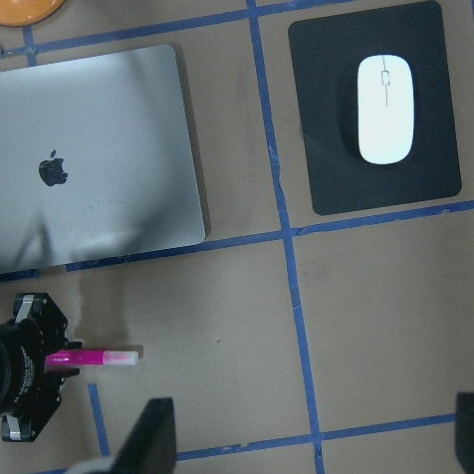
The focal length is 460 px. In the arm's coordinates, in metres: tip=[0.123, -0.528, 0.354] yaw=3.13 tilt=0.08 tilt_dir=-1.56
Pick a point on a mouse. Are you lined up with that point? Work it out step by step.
Mouse: at (385, 79)
Where the gripper would land: (292, 283)
Offset right in the image: about 0.099 m
Offset up in the image: about 0.211 m
Image right, in the arm's axes = (cos(yaw), sin(yaw)) = (cos(3.13), sin(3.13)) = (-1.000, 0.012)
Image up, in the arm's axes = (-sin(yaw), cos(yaw)) = (-0.012, -1.000)
Move = offset right * image right + offset up * image up = 0.099 * (-1.000, 0.012) + 0.211 * (-0.012, -1.000) = (-0.102, -0.210) m
Goal = tip + move = (0.123, -0.528) + (-0.102, -0.210) = (0.021, -0.738) m
Distance to move = sqrt((-0.102)^2 + (-0.210)^2) = 0.233 m
Lined up (within 0.02 m)? 0.233 >= 0.02, so no
